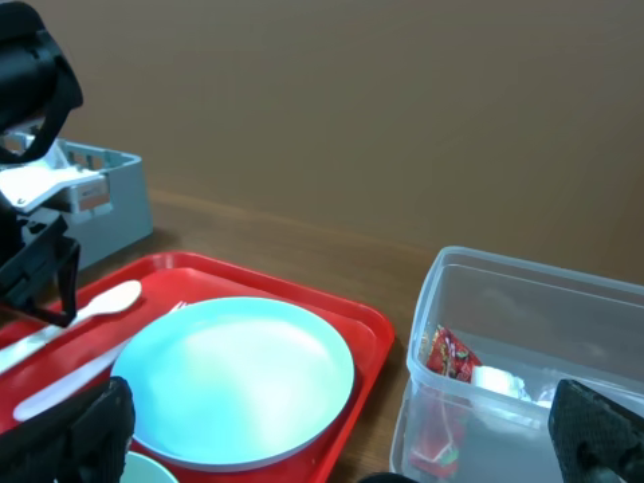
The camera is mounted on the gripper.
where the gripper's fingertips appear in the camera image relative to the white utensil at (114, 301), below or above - Below
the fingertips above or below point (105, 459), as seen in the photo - Above
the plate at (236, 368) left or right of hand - Left
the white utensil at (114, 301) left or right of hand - Left
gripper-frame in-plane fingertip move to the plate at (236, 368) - 9 cm to the left / 18 cm down
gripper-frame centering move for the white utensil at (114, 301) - 22 cm to the left / 16 cm down
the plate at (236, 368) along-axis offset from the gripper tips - 21 cm
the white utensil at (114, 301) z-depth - 42 cm
